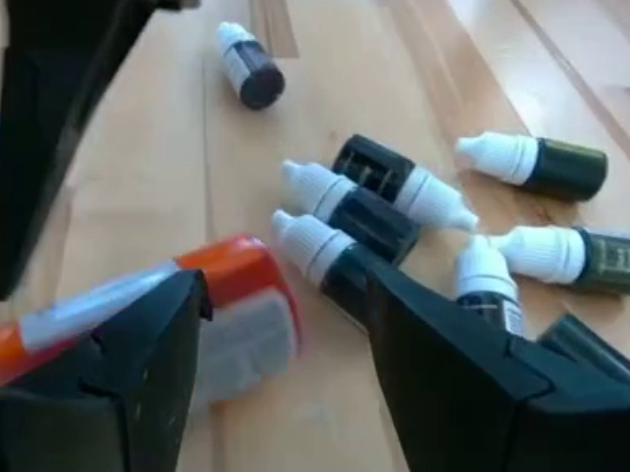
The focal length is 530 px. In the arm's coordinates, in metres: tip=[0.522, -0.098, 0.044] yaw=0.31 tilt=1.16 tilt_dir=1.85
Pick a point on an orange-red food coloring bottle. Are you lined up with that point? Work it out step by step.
Orange-red food coloring bottle: at (238, 300)
Going straight down, the gripper lands at: (277, 338)
Offset right in the image ≈ -0.009 m
Offset up in the image ≈ 0.005 m
Image right, in the arm's axes = (cos(yaw), sin(yaw)) = (cos(0.31), sin(0.31)) = (0.952, 0.305)
Image up, in the arm's axes = (-sin(yaw), cos(yaw)) = (-0.305, 0.952)
Move = offset right * image right + offset up * image up = -0.009 * (0.952, 0.305) + 0.005 * (-0.305, 0.952) = (-0.010, 0.002) m
New position = tip + move = (0.522, -0.098) + (-0.010, 0.002) = (0.512, -0.096) m
Length of the move = sqrt((-0.010)^2 + 0.002^2) = 0.010 m
Lined up (within 0.02 m)? 0.010 < 0.02, so yes
